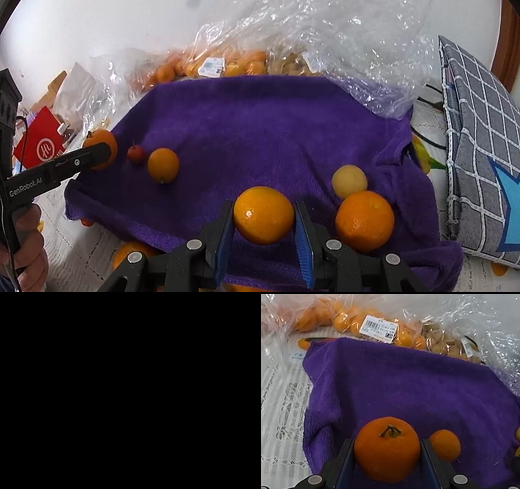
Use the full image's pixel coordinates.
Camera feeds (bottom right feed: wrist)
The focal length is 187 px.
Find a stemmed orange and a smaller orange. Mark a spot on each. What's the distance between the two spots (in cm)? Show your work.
Stemmed orange: pixel (387, 459), depth ≈ 9.9 cm
Smaller orange: pixel (445, 445), depth ≈ 15.9 cm
Offset in the image plane ≈ 5.3 cm
Depth offset = 15.9 - 9.9 = 6.0 cm
Straight-line distance = √(offset in the image plane² + depth offset²) = √(5.3² + 6.0²) = 8.0 cm
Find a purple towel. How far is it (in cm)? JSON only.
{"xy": [405, 392], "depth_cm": 23.1}
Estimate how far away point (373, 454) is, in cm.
10.1
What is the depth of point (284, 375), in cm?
19.8
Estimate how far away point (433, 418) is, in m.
0.213
